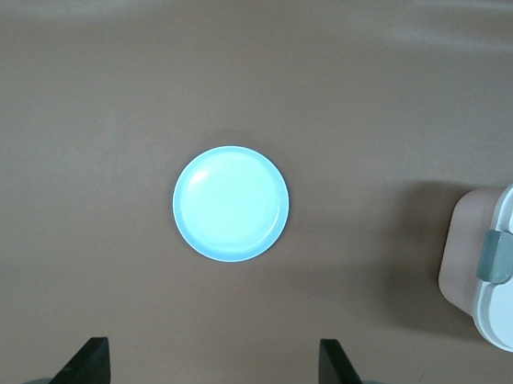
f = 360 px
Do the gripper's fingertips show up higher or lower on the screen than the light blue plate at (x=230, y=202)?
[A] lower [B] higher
A
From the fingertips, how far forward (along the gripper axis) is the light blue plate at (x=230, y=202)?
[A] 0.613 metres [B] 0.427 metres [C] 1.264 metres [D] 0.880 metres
B
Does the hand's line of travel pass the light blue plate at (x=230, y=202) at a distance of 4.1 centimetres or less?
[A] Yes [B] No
B
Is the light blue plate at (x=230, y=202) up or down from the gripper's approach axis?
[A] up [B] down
A
